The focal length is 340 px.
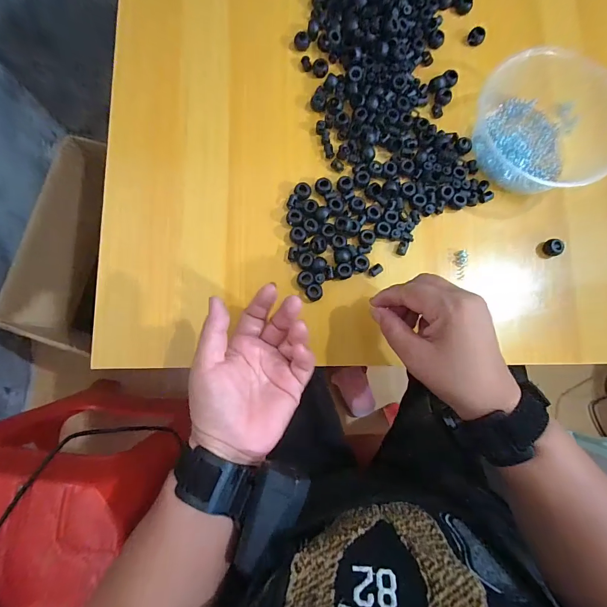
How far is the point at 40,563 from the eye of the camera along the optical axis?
34.0 centimetres

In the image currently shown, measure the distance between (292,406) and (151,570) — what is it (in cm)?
14.7

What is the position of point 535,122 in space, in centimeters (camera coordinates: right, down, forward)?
(25.6, -20.0, 37.4)

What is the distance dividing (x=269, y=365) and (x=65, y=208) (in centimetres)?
58.2

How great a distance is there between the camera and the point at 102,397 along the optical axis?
0.800m

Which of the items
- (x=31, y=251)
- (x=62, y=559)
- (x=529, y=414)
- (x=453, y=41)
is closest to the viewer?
(x=529, y=414)

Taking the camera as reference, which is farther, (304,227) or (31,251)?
(31,251)

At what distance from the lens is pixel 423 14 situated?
0.389 m

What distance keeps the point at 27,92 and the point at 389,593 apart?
1.101 meters

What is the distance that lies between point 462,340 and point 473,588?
155 mm

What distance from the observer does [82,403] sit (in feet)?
2.518

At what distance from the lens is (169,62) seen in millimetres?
379

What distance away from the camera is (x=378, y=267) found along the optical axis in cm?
34.3

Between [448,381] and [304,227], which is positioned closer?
[448,381]

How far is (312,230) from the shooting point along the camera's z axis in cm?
34.5

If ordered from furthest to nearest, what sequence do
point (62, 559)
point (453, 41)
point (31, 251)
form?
point (31, 251), point (453, 41), point (62, 559)

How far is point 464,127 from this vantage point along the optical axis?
0.372 metres

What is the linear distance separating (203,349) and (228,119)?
0.266m

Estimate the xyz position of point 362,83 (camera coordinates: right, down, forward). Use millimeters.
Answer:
(64, -238, 367)

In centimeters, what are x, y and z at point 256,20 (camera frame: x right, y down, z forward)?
(-5.5, -33.0, 39.5)

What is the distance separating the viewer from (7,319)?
0.572m

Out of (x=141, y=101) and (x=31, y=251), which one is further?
(x=31, y=251)

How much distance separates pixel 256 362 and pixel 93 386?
0.685 m
